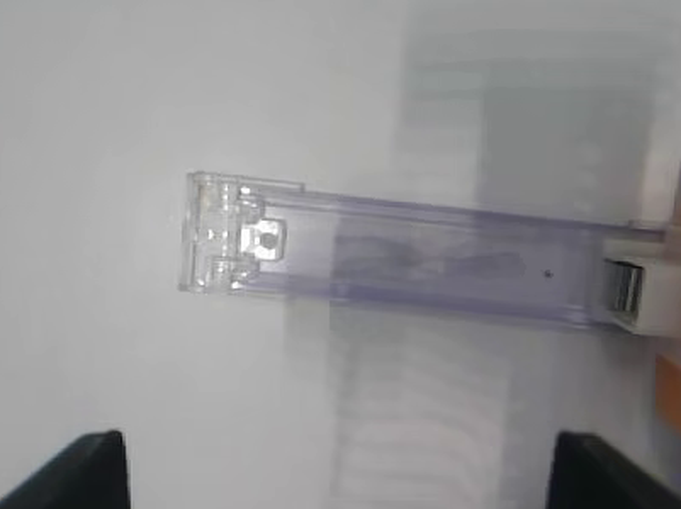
- the point at (x=253, y=289) observed depth (millimeters): 279
- the point at (x=33, y=175) depth (from camera) (millimeters): 278
- sensor-to-point at (x=163, y=178) distance (millimeters): 276
- depth at the point at (x=294, y=58) (millimeters): 269
- the point at (x=90, y=160) camera distance (millimeters): 277
- distance from camera to the point at (x=21, y=411) (millimeters): 288
- the point at (x=593, y=114) distance to camera (millimeters): 266
- Euclidean the point at (x=163, y=178)–the point at (x=294, y=58) (millimeters): 58
